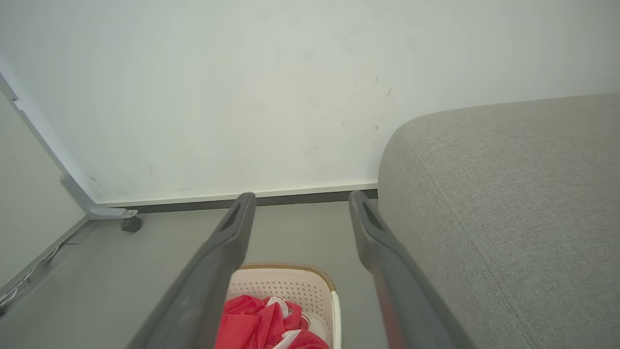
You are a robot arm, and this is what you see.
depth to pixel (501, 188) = 25.5 centimeters.
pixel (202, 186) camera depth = 78.5 centimeters.
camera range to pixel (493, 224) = 23.1 centimeters.
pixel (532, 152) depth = 27.9 centimeters.
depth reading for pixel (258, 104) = 61.4 centimeters.
